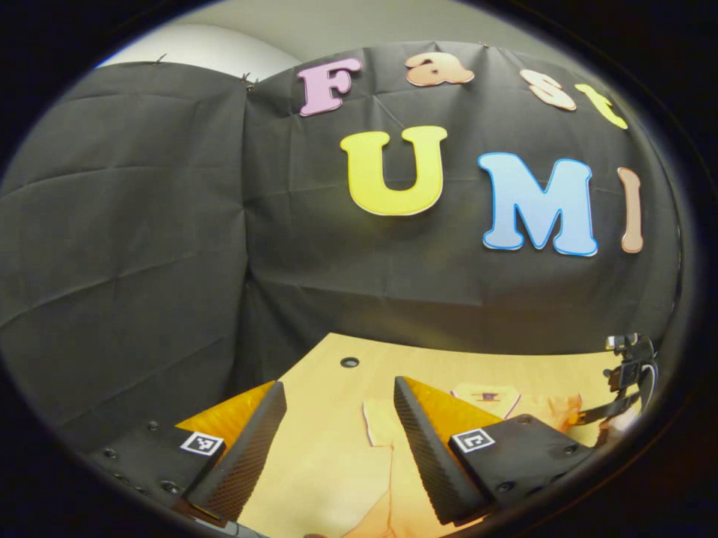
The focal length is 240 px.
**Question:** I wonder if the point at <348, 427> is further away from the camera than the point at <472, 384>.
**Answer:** no

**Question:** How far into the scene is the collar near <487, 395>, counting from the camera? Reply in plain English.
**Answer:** 49.3 centimeters.

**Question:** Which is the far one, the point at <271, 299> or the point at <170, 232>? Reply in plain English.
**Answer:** The point at <271, 299> is more distant.

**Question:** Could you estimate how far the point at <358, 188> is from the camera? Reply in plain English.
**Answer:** 74.3 centimeters.

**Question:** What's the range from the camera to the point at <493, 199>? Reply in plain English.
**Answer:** It's about 59.6 centimeters away.

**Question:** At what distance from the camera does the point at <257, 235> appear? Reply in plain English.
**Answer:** The point at <257, 235> sits about 92.4 centimeters away.

